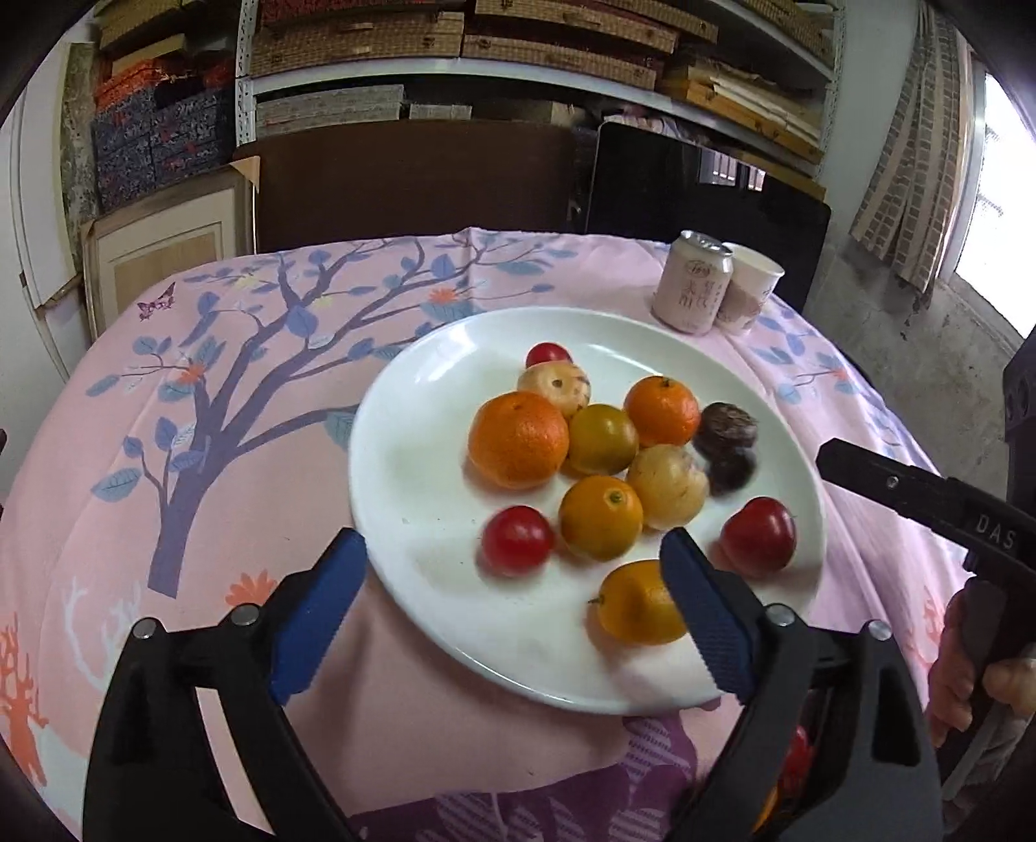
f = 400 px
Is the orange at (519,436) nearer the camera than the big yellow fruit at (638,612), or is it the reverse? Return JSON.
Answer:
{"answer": "big yellow fruit"}
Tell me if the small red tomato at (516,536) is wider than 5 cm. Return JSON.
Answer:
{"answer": false}
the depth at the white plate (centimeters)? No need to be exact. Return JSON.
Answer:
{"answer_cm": 17}
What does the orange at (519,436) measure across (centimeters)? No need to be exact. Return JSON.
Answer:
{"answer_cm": 4}
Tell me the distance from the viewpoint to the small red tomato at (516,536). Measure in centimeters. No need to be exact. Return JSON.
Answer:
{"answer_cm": 15}
